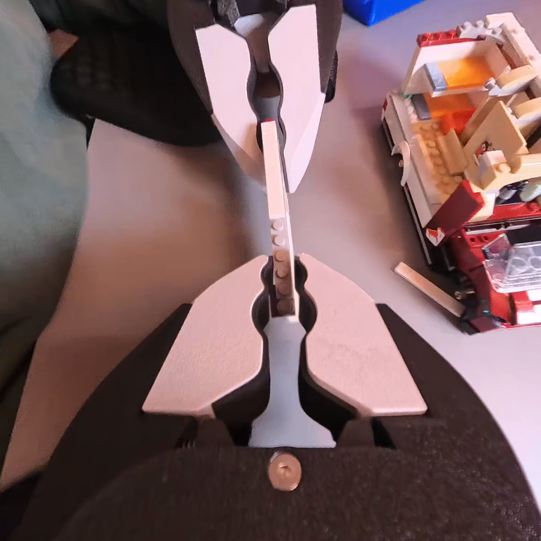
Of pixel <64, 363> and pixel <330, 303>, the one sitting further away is pixel <64, 363>.
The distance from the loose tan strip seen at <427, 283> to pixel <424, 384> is 13 cm.
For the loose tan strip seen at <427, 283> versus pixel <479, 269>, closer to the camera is pixel <479, 269>.
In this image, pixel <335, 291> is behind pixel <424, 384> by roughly 3 cm.
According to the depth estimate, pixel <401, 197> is 21 cm from the camera.
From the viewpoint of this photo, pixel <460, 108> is 20 cm away.
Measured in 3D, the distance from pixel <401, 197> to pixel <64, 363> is 25 cm.
